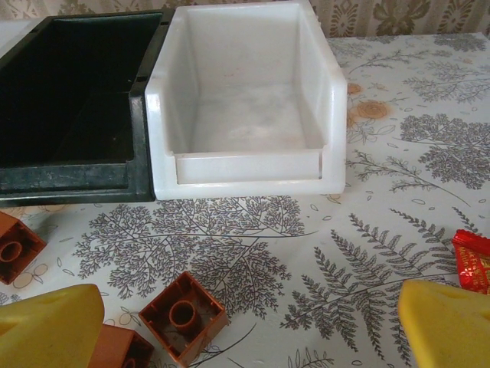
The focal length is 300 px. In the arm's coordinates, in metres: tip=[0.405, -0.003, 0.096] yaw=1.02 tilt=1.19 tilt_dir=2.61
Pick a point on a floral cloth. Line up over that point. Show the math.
Floral cloth: pixel (307, 272)
Spot straight below the gripper: (259, 361)
Gap right in the image ≈ 0.032 m
Gap up in the image ≈ 0.048 m
Image right, in the arm's axes = (cos(yaw), sin(yaw)) = (cos(1.02), sin(1.02)) = (0.523, 0.852)
Image up, in the arm's axes = (-sin(yaw), cos(yaw)) = (-0.852, 0.523)
Move = gap right × image right + gap up × image up = 0.032 × (0.523, 0.852) + 0.048 × (-0.852, 0.523) = (-0.024, 0.052) m
Goal = tip + move = (0.405, -0.003) + (-0.024, 0.052) = (0.381, 0.049) m
Length of the move = √((-0.024)² + 0.052²) = 0.057 m
Already lined up (within 0.02 m)? 0.057 ≥ 0.02, so no
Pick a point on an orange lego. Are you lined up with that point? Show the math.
Orange lego: pixel (184, 317)
Spot straight below the gripper: (259, 361)
Gap right in the image ≈ -0.037 m
Gap up in the image ≈ 0.018 m
Image right, in the arm's axes = (cos(yaw), sin(yaw)) = (cos(1.02), sin(1.02)) = (0.523, 0.852)
Image up, in the arm's axes = (-sin(yaw), cos(yaw)) = (-0.852, 0.523)
Move = gap right × image right + gap up × image up = -0.037 × (0.523, 0.852) + 0.018 × (-0.852, 0.523) = (-0.035, -0.022) m
Goal = tip + move = (0.405, -0.003) + (-0.035, -0.022) = (0.370, -0.025) m
Length of the move = √((-0.035)² + (-0.022)²) = 0.041 m
Lined up (within 0.02 m)? 0.041 ≥ 0.02, so no
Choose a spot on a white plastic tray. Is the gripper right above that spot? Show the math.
White plastic tray: pixel (246, 93)
Spot straight below the gripper: (259, 361)
Gap right in the image ≈ -0.003 m
Gap up in the image ≈ 0.241 m
Image right, in the arm's axes = (cos(yaw), sin(yaw)) = (cos(1.02), sin(1.02)) = (0.523, 0.852)
Image up, in the arm's axes = (-sin(yaw), cos(yaw)) = (-0.852, 0.523)
Move = gap right × image right + gap up × image up = -0.003 × (0.523, 0.852) + 0.241 × (-0.852, 0.523) = (-0.207, 0.123) m
Goal = tip + move = (0.405, -0.003) + (-0.207, 0.123) = (0.198, 0.120) m
Length of the move = √((-0.207)² + 0.123²) = 0.241 m
Lined up (within 0.02 m)? 0.241 ≥ 0.02, so no
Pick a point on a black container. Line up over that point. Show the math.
Black container: pixel (73, 78)
Spot straight below the gripper: (259, 361)
Gap right in the image ≈ -0.173 m
Gap up in the image ≈ 0.241 m
Image right, in the arm's axes = (cos(yaw), sin(yaw)) = (cos(1.02), sin(1.02)) = (0.523, 0.852)
Image up, in the arm's axes = (-sin(yaw), cos(yaw)) = (-0.852, 0.523)
Move = gap right × image right + gap up × image up = -0.173 × (0.523, 0.852) + 0.241 × (-0.852, 0.523) = (-0.296, -0.021) m
Goal = tip + move = (0.405, -0.003) + (-0.296, -0.021) = (0.109, -0.024) m
Length of the move = √((-0.296)² + (-0.021)²) = 0.297 m
Already lined up (within 0.02 m)? 0.297 ≥ 0.02, so no
